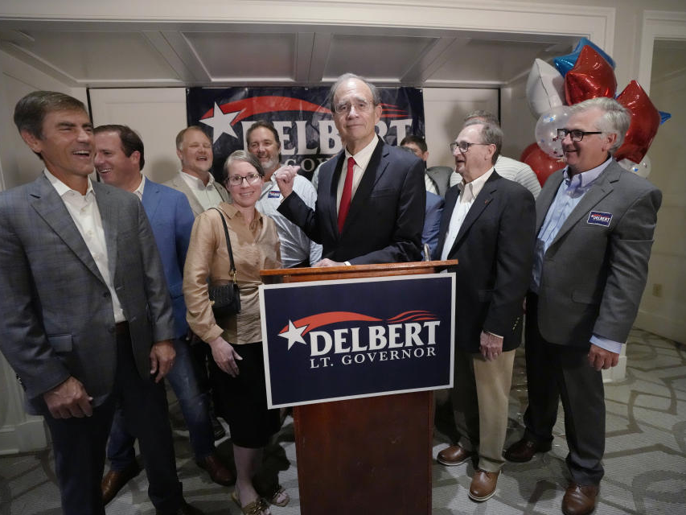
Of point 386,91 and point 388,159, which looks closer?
point 388,159

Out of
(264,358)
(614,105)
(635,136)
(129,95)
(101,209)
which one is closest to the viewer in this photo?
(264,358)

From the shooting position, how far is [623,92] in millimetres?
2332

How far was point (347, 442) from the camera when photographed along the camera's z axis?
3.83ft

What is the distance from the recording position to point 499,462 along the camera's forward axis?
1818mm

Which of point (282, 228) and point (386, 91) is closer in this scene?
point (282, 228)

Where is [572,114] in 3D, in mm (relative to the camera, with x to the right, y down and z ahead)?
(1068, -665, 1655)

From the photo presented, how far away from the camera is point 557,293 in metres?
1.64

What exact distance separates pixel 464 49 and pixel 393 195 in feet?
8.00

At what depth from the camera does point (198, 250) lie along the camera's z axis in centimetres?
149

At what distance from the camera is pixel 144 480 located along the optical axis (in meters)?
1.99

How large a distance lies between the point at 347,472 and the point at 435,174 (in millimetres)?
2488

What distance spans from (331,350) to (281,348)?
0.50ft

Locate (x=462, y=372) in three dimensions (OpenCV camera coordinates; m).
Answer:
(0.70, 0.68, 2.08)

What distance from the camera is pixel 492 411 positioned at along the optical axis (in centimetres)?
178

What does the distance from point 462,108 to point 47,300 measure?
162 inches

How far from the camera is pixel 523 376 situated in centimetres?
299

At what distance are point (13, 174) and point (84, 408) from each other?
75.0 inches

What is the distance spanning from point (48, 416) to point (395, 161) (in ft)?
5.03

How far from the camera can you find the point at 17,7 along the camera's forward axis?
6.90ft

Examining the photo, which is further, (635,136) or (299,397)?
(635,136)

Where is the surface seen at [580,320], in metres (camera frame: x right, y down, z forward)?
(1.07, 0.28, 1.60)

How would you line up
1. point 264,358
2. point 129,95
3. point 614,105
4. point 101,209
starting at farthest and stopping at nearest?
point 129,95 > point 614,105 > point 101,209 > point 264,358
